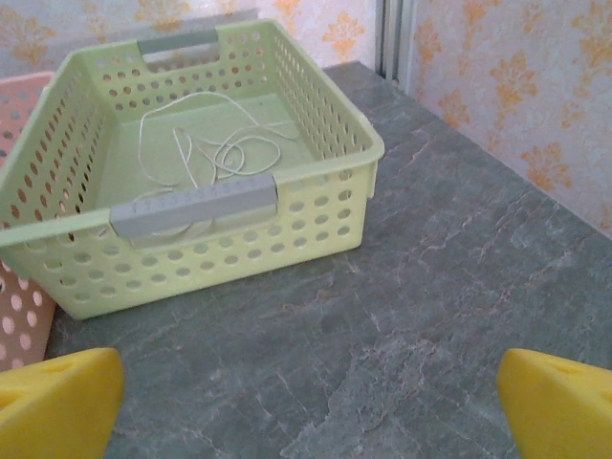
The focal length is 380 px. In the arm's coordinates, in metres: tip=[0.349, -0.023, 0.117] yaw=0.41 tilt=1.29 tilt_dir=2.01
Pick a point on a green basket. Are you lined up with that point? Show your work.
Green basket: pixel (325, 105)
Where the gripper would land if it went straight down: below the image
Gap right in the image ≈ 0.008 m
Gap up in the image ≈ 0.219 m
Image right, in the arm's axes = (cos(yaw), sin(yaw)) = (cos(0.41), sin(0.41)) = (0.917, 0.399)
Image up, in the arm's axes = (-sin(yaw), cos(yaw)) = (-0.399, 0.917)
Move = gap right * image right + gap up * image up = 0.008 * (0.917, 0.399) + 0.219 * (-0.399, 0.917) = (-0.080, 0.204) m
Target = tip + move = (0.349, -0.023) + (-0.080, 0.204) = (0.269, 0.181) m
Distance to move = sqrt((-0.080)^2 + 0.204^2) = 0.219 m
Lined up (within 0.02 m)? 0.219 >= 0.02, so no
